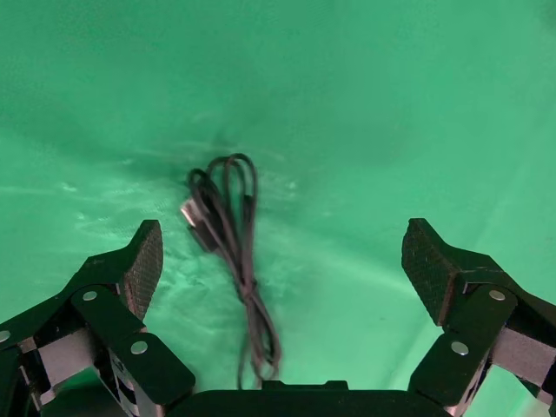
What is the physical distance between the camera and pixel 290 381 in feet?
0.866

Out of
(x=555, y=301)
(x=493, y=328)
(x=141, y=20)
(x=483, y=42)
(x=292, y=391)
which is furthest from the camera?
(x=555, y=301)

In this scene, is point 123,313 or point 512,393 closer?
point 123,313

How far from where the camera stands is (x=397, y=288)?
26.8 centimetres

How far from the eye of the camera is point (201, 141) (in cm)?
20.1

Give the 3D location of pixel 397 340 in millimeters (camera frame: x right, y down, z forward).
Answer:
(88, 98, 282)

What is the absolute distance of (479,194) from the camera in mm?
265

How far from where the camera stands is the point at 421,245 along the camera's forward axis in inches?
5.34

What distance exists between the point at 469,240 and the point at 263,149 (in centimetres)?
16.6

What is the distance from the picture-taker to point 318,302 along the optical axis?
0.252m

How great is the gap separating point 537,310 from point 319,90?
0.151 m

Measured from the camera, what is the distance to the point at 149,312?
0.717 feet

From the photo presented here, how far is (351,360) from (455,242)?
0.368 ft

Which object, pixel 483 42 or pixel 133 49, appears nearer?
pixel 133 49

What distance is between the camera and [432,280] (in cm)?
12.7

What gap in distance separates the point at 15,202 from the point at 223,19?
138 mm

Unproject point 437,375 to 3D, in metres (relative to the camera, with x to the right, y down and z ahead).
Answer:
(0.031, 0.033, 0.074)

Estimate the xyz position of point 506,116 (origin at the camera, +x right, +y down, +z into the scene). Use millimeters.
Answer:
(149, -60, 252)

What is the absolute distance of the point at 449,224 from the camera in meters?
0.265

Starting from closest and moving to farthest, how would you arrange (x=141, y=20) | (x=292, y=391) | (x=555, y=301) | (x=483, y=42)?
(x=292, y=391), (x=141, y=20), (x=483, y=42), (x=555, y=301)

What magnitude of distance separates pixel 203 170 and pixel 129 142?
1.61 inches

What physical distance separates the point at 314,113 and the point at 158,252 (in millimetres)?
121
